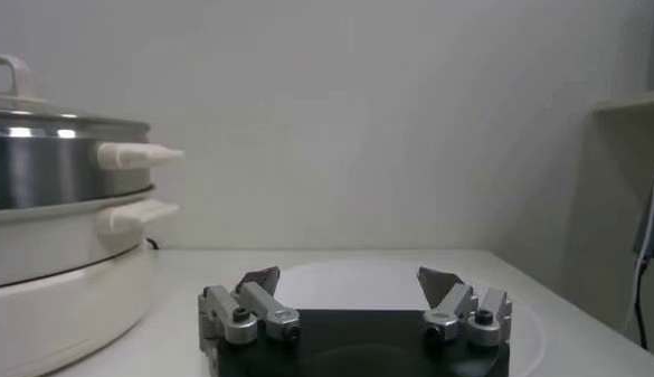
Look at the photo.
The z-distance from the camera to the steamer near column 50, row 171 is 293 mm.
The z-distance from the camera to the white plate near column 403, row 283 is 501 mm.
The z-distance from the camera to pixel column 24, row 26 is 660 mm.
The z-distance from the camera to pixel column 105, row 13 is 658 mm.
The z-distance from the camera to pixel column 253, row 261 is 639 mm.
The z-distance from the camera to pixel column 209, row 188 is 696 mm.
